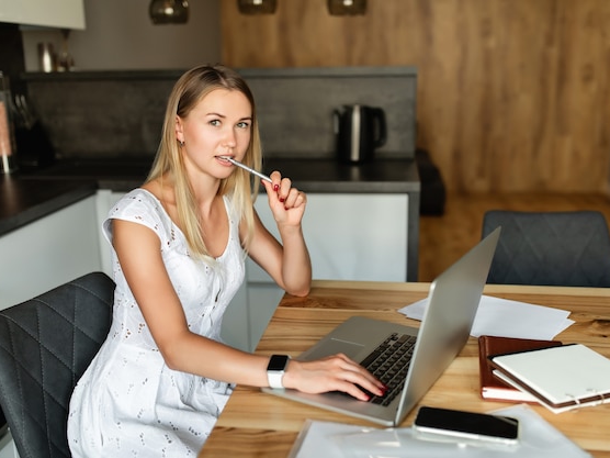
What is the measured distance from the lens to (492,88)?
6243 mm

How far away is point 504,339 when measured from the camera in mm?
1220

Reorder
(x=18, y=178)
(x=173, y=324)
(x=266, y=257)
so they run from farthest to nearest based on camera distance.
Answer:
(x=18, y=178) → (x=266, y=257) → (x=173, y=324)

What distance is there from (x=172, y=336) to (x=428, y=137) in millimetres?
5479

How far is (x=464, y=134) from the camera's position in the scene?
6.37 meters

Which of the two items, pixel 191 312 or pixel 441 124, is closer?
pixel 191 312

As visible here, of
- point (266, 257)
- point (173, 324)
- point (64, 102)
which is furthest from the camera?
point (64, 102)

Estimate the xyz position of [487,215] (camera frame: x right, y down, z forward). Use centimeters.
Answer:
(53, -4, 201)

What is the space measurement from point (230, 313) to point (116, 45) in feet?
7.33

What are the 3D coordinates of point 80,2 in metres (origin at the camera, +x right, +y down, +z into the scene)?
(-0.90, -0.91, 2.78)

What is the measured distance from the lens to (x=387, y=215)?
2.45m

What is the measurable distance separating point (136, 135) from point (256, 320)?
106cm

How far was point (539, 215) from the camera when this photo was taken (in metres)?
2.00

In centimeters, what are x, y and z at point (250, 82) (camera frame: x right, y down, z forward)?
(-23, -63, 299)

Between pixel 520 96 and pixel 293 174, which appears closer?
pixel 293 174

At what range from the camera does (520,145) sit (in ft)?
20.7

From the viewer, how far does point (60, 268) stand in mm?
2285

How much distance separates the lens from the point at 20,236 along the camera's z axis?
80.5 inches

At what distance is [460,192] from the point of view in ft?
21.2

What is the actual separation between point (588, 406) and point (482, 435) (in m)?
0.22

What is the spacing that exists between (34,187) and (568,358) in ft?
6.30

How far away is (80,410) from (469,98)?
5.55 meters

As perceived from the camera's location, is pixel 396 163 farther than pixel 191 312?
Yes
